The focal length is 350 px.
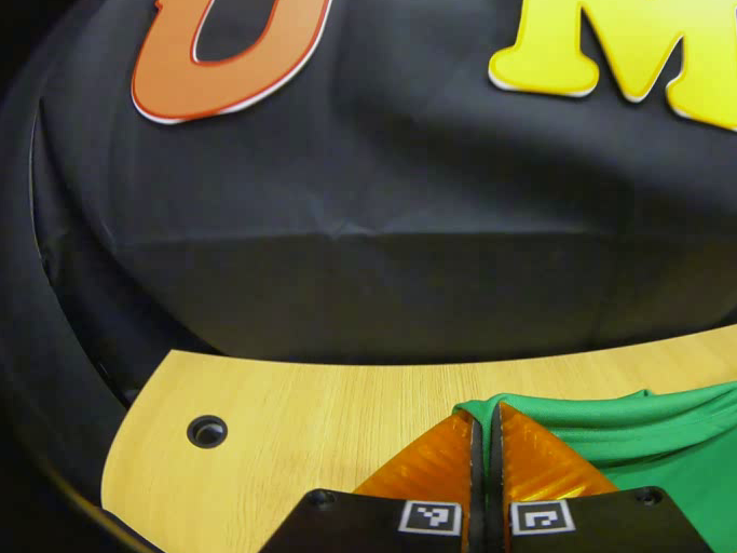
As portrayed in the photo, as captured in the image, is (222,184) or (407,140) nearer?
(407,140)

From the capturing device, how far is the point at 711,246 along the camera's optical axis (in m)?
0.263

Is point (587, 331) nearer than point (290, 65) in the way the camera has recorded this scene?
No

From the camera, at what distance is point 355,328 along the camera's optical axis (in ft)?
1.265

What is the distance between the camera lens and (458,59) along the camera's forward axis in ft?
0.817

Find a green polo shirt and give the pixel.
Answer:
(701, 444)

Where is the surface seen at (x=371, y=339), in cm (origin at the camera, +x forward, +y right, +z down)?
(39.0, 0.1, 8.1)

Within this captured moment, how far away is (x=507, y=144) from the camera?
0.894 ft

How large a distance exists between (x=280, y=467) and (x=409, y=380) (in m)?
0.178

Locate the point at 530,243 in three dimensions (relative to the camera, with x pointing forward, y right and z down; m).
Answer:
(0.310, 0.157, -0.037)

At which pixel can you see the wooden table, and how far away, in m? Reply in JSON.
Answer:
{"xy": [314, 412], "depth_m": 0.336}

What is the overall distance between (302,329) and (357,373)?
0.083 m

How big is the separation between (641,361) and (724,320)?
20.2 cm

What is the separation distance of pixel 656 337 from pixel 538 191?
0.991 ft

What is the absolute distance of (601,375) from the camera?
0.305 m

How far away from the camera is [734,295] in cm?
27.8

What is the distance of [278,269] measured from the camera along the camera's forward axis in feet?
1.193

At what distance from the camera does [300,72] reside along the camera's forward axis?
10.94 inches
